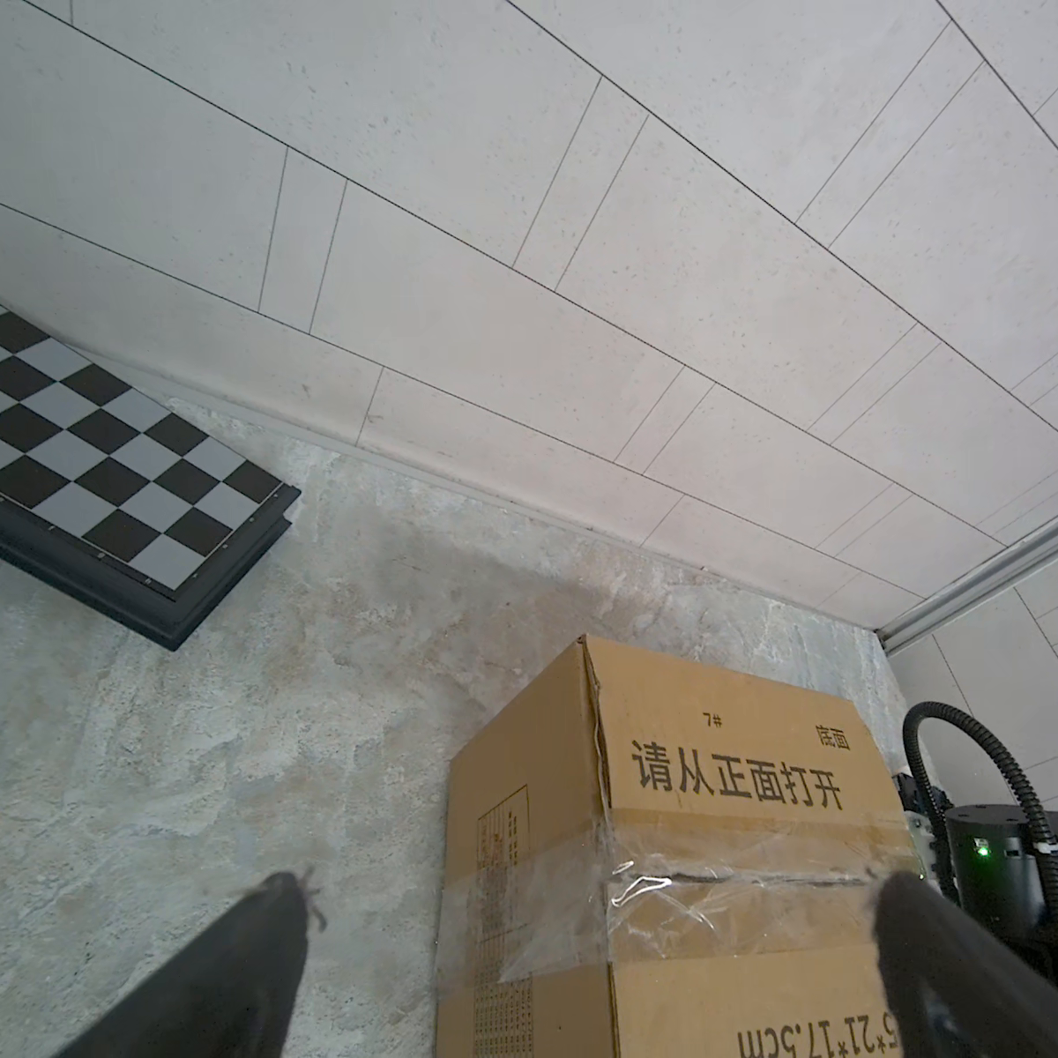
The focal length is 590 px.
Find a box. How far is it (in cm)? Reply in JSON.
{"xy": [679, 835], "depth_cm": 25.0}
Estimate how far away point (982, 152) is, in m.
0.417
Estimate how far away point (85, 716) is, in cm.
32.5
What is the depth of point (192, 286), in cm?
44.3
